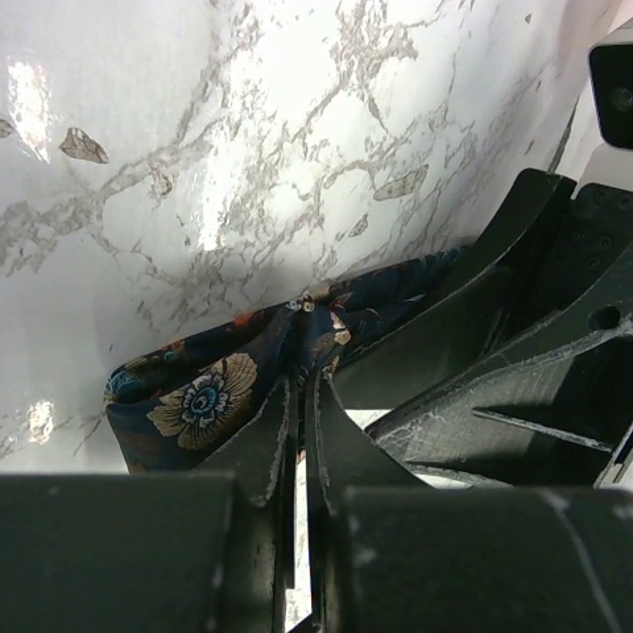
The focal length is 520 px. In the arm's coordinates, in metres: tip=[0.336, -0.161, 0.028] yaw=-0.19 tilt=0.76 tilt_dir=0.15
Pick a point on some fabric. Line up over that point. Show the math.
Fabric: pixel (178, 401)
Spot straight below the gripper: (256, 346)
Error right in the image ~ -0.036 m
Error up in the image ~ 0.014 m (measured in the arm's xy plane; from this camera angle, the point appears below the landing spot)
Image right, in the arm's axes = (cos(yaw), sin(yaw)) = (cos(-0.19), sin(-0.19)) = (0.982, -0.189)
Image up, in the arm's axes = (-sin(yaw), cos(yaw)) = (0.189, 0.982)
Move = error right * image right + error up * image up = -0.036 * (0.982, -0.189) + 0.014 * (0.189, 0.982) = (-0.033, 0.021) m
New position = tip + move = (0.336, -0.161) + (-0.033, 0.021) = (0.303, -0.140) m
Distance to move = sqrt((-0.033)**2 + 0.021**2) = 0.039 m
Already lined up (within 0.02 m)? 0.039 >= 0.02, so no
